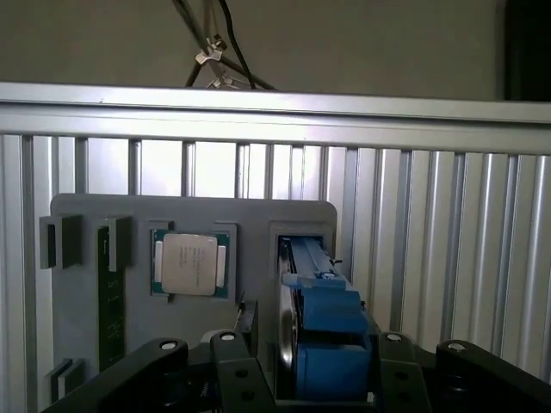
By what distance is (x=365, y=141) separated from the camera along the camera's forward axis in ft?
0.82

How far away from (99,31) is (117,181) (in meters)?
1.07

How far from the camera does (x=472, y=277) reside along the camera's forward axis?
258 millimetres

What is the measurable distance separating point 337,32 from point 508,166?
0.94 metres

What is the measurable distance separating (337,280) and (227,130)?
0.16m

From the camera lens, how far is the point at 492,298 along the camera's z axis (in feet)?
0.85

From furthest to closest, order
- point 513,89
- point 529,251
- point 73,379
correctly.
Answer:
point 513,89 → point 529,251 → point 73,379

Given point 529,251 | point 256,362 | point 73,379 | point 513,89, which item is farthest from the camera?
point 513,89

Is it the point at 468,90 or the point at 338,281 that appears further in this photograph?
the point at 468,90

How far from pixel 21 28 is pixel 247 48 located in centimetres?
73.3

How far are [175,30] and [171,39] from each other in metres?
0.03

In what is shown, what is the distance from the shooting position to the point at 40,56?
1071 mm

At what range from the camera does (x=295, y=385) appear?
4.12 inches

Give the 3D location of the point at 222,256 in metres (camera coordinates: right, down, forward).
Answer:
(-0.036, 0.031, 0.236)

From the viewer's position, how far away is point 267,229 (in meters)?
0.25

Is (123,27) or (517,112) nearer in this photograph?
(517,112)

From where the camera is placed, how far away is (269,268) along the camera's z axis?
245 millimetres

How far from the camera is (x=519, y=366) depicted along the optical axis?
0.857 ft

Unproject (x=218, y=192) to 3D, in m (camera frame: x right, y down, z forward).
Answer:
(-0.042, -0.014, 0.251)

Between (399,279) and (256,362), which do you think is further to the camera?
(399,279)

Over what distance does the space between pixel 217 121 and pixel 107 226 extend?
10.5 cm

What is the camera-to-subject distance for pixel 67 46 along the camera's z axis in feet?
3.48

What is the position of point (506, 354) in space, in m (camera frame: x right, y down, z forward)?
(0.179, 0.110, 0.261)
